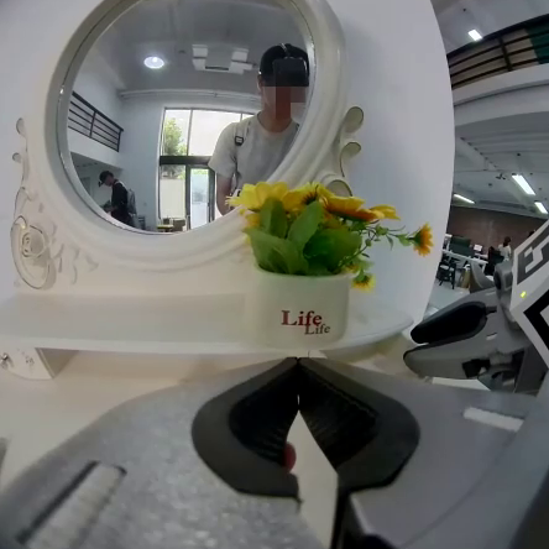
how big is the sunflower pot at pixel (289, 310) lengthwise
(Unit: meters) 0.111 meters
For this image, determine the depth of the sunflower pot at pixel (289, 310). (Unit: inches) 6.8 inches
